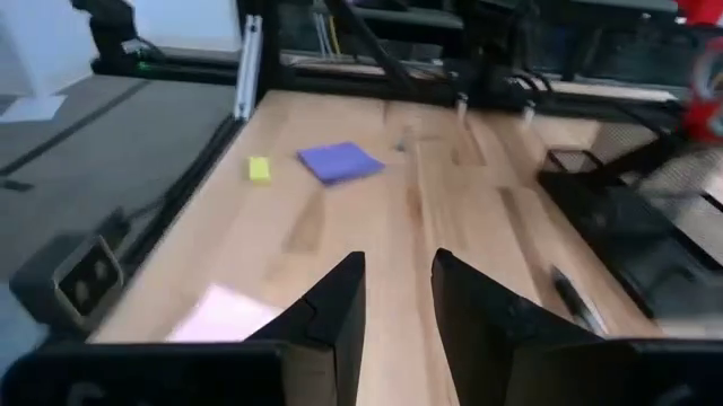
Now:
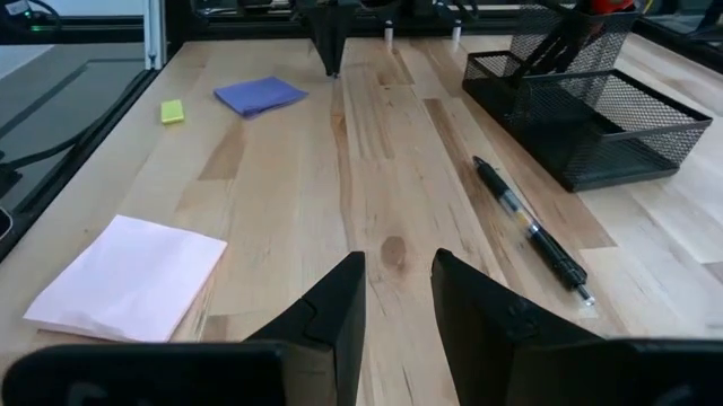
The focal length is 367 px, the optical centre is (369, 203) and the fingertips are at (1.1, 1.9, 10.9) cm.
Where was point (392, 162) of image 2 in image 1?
[467, 257]
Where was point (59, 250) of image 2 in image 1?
[156, 314]
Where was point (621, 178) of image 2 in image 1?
[709, 314]
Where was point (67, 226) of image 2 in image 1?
[164, 288]
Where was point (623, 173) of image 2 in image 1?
[709, 308]
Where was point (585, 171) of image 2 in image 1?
[666, 298]
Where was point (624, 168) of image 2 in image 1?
[710, 303]
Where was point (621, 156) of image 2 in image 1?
[710, 293]
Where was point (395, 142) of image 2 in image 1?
[469, 232]
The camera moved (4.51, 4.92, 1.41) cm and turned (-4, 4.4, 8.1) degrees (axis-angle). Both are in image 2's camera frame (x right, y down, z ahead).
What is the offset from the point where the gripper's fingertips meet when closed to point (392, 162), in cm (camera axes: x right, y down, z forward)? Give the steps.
Same point in image 1: (467, 257)
Lens distortion: small
Without the rotation = (467, 257) rotated by (4, -4.4, -8.1) degrees = (442, 218)
Parallax in y = 218 - 162 = 56 px
Pixels from centre = 218 - 203 = 15 px
Depth = (focal length * move down - pixels from centre * move ahead) / parallax = (367 * 4.92 - 15 * 1.41) / 56 = (1805.64 - 21.15) / 56 = 1784.49 / 56 = 31.9 cm
Right of the camera = (x - centre x) * depth / focal length = (392 - 369) * 31.9 / 367 = 2.0 cm
Down from the camera = (y - centre y) * depth / focal length = (162 - 203) * 31.9 / 367 = -3.6 cm
Offset = (right, down, depth) - fingertips = (2.0, -3.6, 31.9) - (1.1, 1.9, 10.9) = (0.9, -5.5, 21.0) cm
Would closing now pinch that exact spot? no
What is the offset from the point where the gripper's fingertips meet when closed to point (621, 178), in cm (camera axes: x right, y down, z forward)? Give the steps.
Same point in image 1: (709, 314)
Lens distortion: small
Without the rotation = (709, 314) rotated by (4, -4.4, -8.1) degrees = (665, 238)
Parallax in y = 238 - 178 = 60 px
Pixels from centre = 238 - 203 = 35 px
Depth = (focal length * move down - pixels from centre * move ahead) / parallax = (367 * 4.92 - 35 * 1.41) / 60 = (1805.64 - 49.35) / 60 = 1756.29 / 60 = 29.3 cm
Right of the camera: about 20.3 cm
Down from the camera: about -2.0 cm
Offset = (right, down, depth) - fingertips = (20.3, -2.0, 29.3) - (1.1, 1.9, 10.9) = (19.2, -3.9, 18.4) cm
Would closing now pinch that exact spot? no
